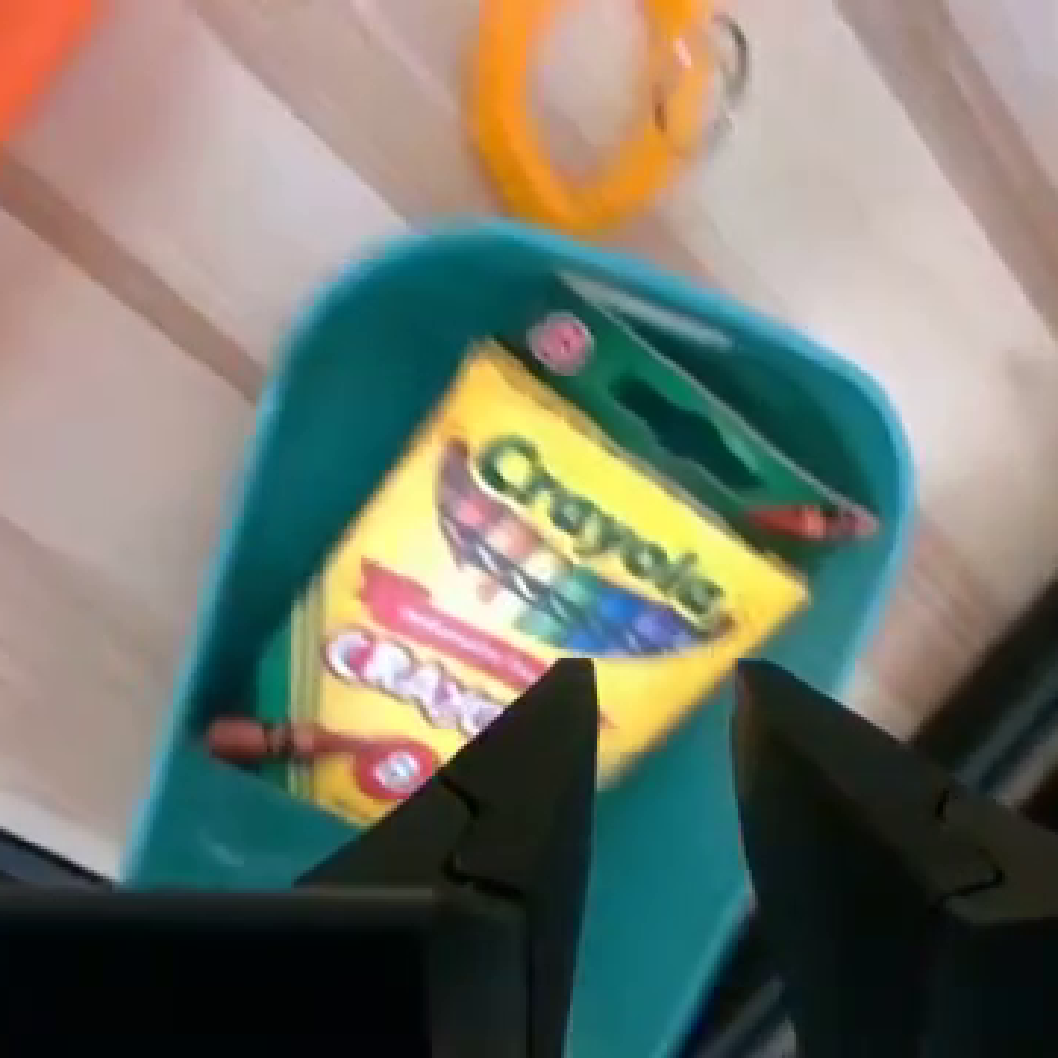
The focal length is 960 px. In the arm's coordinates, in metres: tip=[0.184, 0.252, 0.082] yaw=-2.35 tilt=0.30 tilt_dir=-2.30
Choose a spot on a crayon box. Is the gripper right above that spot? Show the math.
Crayon box: at (518, 601)
Going straight down, the gripper lands at: (542, 538)
Error right in the image ≈ -0.004 m
Error up in the image ≈ -0.012 m
Image right, in the arm's axes = (cos(yaw), sin(yaw)) = (cos(-2.35), sin(-2.35)) = (-0.703, -0.711)
Image up, in the arm's axes = (-sin(yaw), cos(yaw)) = (0.711, -0.703)
Move = error right × image right + error up × image up = -0.004 × (-0.703, -0.711) + (-0.012) × (0.711, -0.703) = (-0.006, 0.011) m
New position = tip + move = (0.184, 0.252) + (-0.006, 0.011) = (0.178, 0.263) m
Distance to move = √((-0.006)² + 0.011²) = 0.013 m
Lined up (within 0.02 m)? 0.013 < 0.02, so yes
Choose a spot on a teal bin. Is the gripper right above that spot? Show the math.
Teal bin: at (295, 415)
Going straight down, the gripper lands at: (542, 538)
Error right in the image ≈ -0.037 m
Error up in the image ≈ 0.016 m
Image right, in the arm's axes = (cos(yaw), sin(yaw)) = (cos(-2.35), sin(-2.35)) = (-0.703, -0.711)
Image up, in the arm's axes = (-sin(yaw), cos(yaw)) = (0.711, -0.703)
Move = error right × image right + error up × image up = -0.037 × (-0.703, -0.711) + 0.016 × (0.711, -0.703) = (0.037, 0.015) m
New position = tip + move = (0.184, 0.252) + (0.037, 0.015) = (0.221, 0.267) m
Distance to move = √(0.037² + 0.015²) = 0.040 m
Lined up (within 0.02 m)? 0.040 ≥ 0.02, so no
